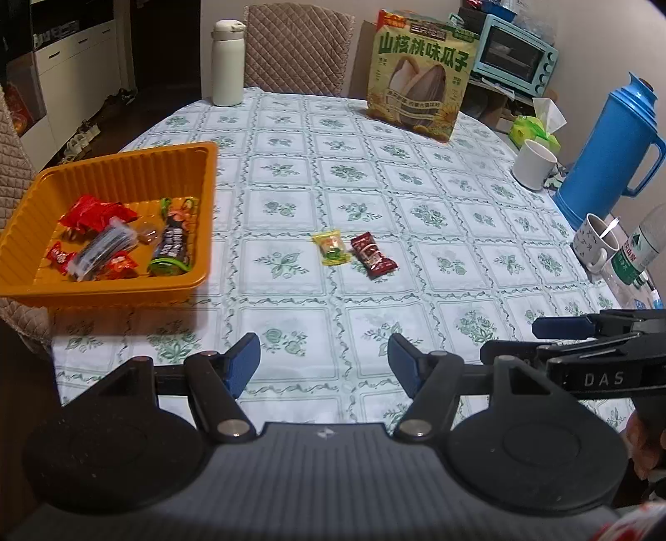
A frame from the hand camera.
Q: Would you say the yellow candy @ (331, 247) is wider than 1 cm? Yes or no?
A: yes
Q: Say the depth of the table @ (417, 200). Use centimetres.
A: 42.8 cm, roughly.
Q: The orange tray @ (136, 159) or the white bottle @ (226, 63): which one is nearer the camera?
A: That would be the orange tray.
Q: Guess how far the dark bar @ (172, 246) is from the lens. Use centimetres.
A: 29.3 cm from the camera.
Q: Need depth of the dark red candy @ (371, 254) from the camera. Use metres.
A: I'd estimate 0.329 m.
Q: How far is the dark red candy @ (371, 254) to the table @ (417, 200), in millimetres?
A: It's about 153 mm.
